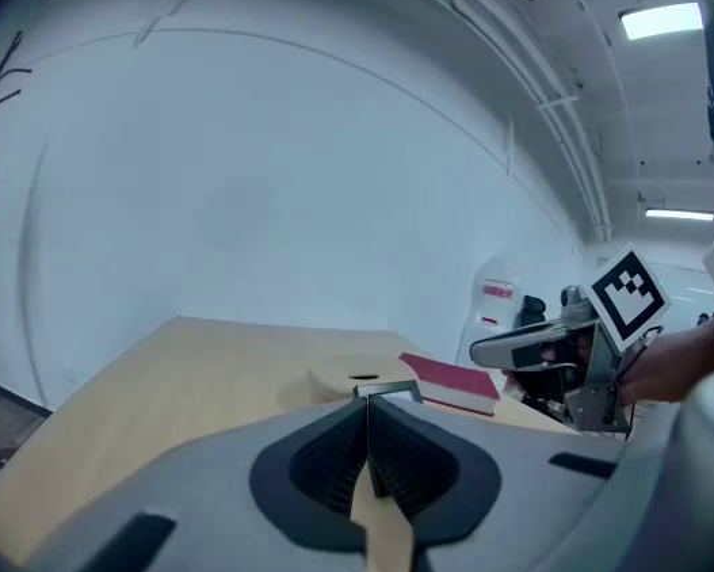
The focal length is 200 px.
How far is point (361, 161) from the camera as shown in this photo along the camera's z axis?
0.877 meters

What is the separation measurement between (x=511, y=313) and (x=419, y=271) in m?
0.743

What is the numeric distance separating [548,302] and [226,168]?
10.832 ft

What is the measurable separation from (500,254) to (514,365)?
1.506 m

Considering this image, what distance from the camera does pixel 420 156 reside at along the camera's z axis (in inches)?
39.60

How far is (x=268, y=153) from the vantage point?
0.717 metres

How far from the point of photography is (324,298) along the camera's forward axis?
0.891 meters

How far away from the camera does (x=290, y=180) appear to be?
2.523ft

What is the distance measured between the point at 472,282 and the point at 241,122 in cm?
154.4

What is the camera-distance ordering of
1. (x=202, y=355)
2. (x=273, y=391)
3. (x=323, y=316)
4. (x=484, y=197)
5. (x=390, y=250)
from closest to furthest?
(x=273, y=391), (x=202, y=355), (x=323, y=316), (x=390, y=250), (x=484, y=197)

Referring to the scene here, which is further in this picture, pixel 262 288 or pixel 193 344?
pixel 262 288

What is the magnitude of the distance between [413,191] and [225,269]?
0.960 metres

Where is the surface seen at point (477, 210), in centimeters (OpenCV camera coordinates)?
(81.7, -51.9, 123.9)

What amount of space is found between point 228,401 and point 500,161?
2.124m

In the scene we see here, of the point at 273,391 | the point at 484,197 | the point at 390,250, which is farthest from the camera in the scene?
the point at 484,197

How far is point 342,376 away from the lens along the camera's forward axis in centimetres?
34.3

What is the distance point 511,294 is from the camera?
3.668ft

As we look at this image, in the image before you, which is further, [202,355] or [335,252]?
[335,252]

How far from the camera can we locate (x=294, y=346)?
63.8cm

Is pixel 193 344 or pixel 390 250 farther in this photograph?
pixel 390 250

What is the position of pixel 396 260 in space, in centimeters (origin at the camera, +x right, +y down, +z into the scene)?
(19.8, -12.7, 101.9)

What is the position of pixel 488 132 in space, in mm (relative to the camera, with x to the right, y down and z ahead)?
(1031, -1231, 1244)

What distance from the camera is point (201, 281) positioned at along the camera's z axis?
678 millimetres
